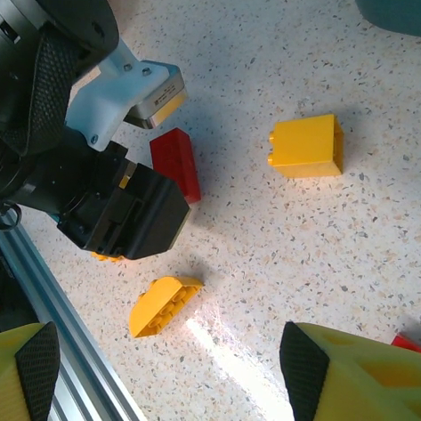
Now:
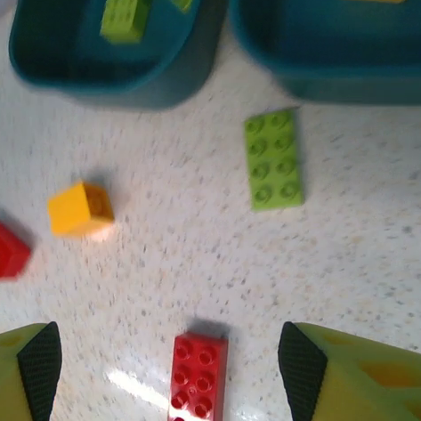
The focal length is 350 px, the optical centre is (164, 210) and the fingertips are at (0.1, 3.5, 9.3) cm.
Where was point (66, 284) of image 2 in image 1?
[251, 220]
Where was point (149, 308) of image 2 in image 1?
[355, 286]
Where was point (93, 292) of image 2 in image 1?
[283, 240]
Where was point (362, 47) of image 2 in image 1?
out of view
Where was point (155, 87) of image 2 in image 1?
out of view
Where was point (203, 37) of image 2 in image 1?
out of view
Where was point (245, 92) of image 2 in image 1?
out of view
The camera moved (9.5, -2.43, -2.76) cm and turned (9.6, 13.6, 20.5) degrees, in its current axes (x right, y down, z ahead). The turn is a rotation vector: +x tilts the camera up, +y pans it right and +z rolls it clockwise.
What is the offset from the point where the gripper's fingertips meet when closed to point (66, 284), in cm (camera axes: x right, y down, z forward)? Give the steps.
In image 1: (251, 220)
Lens distortion: small
With the camera's turn undone = (251, 220) rotated by (-9.6, -13.6, -20.5) degrees = (177, 261)
Disparity in x = 177 - 66 = 111 px
Pixels from centre = 177 - 164 = 13 px
Depth = (focal length * move right - pixels from centre * move ahead) / disparity = (350 * 9.5 - 13 * (-2.76)) / 111 = (3325 - (-35.88)) / 111 = 3360.88 / 111 = 30.3 cm
Right of the camera = (x - centre x) * depth / focal length = (66 - 164) * 30.3 / 350 = -8.5 cm
Down from the camera = (y - centre y) * depth / focal length = (284 - 210) * 30.3 / 350 = 6.4 cm
From the fingertips = (right, down, depth) - fingertips = (-8.5, 6.4, 30.3) - (0.1, 3.5, 9.3) = (-8.6, 2.9, 21.0) cm
Between the fingers? no
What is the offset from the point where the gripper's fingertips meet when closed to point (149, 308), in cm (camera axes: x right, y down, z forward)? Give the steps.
In image 1: (355, 286)
Lens distortion: small
With the camera's turn undone = (355, 286) rotated by (-9.6, -13.6, -20.5) degrees = (287, 284)
Disparity in x = 287 - 149 = 138 px
Pixels from centre = 287 - 164 = 123 px
Depth = (focal length * move right - pixels from centre * move ahead) / disparity = (350 * 9.5 - 123 * (-2.76)) / 138 = (3325 - (-339.48)) / 138 = 3664.48 / 138 = 26.6 cm
Right of the camera = (x - centre x) * depth / focal length = (149 - 164) * 26.6 / 350 = -1.1 cm
Down from the camera = (y - centre y) * depth / focal length = (308 - 210) * 26.6 / 350 = 7.4 cm
From the fingertips = (right, down, depth) - fingertips = (-1.1, 7.4, 26.6) - (0.1, 3.5, 9.3) = (-1.2, 3.9, 17.3) cm
Between the fingers? no
